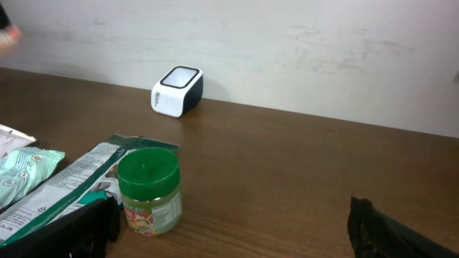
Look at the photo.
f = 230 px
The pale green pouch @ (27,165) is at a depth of 30.7 centimetres.
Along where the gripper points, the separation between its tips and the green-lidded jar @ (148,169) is 13.8 centimetres.
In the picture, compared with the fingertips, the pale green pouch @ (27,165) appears higher.
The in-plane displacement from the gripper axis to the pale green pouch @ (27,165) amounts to 26.8 centimetres left and 10.1 centimetres down.
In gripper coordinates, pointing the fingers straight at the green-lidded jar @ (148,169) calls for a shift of 8.6 centimetres left and 7.4 centimetres down.
